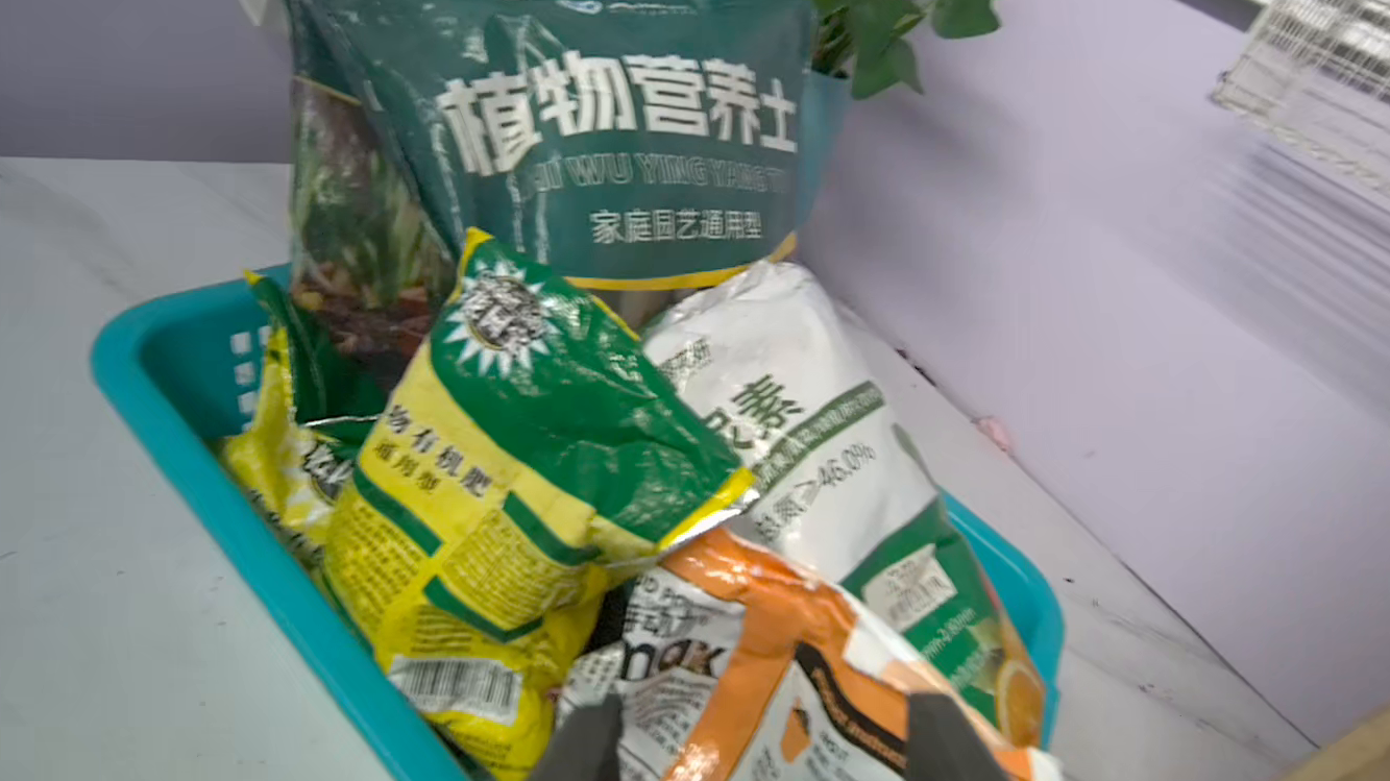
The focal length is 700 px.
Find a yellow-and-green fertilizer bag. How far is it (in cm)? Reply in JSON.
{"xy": [535, 470], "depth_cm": 19.1}
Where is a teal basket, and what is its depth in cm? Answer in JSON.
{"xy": [180, 348], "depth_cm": 26.8}
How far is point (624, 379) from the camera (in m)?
0.195
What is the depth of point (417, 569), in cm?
19.3
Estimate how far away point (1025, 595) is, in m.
0.341
